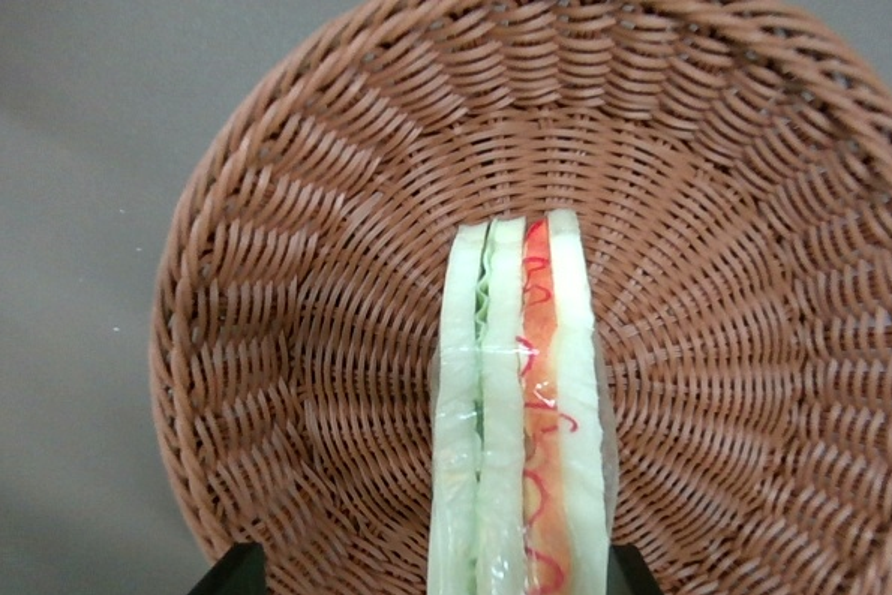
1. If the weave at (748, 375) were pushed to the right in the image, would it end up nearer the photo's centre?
no
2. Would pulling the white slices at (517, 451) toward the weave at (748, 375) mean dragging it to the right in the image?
yes
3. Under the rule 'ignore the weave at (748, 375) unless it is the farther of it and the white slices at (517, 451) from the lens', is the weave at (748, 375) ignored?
no
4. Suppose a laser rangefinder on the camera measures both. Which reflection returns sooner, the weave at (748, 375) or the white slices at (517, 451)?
the white slices
